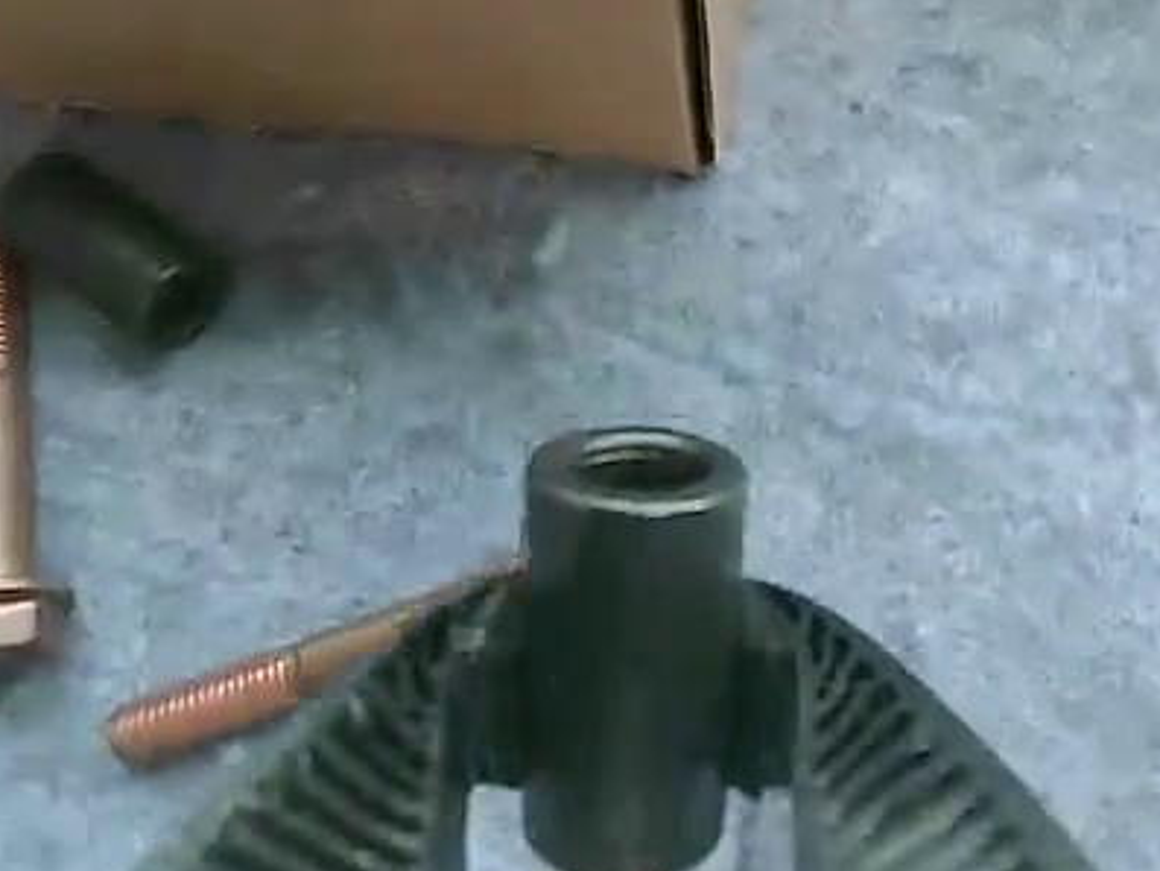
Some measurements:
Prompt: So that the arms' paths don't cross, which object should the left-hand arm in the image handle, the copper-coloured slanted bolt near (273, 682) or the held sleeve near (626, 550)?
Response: the copper-coloured slanted bolt

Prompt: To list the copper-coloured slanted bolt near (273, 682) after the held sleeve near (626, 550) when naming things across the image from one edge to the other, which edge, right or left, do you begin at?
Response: right

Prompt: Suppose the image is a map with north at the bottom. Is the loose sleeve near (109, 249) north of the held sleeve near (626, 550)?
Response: no

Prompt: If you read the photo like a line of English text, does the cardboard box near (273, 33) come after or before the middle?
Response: before

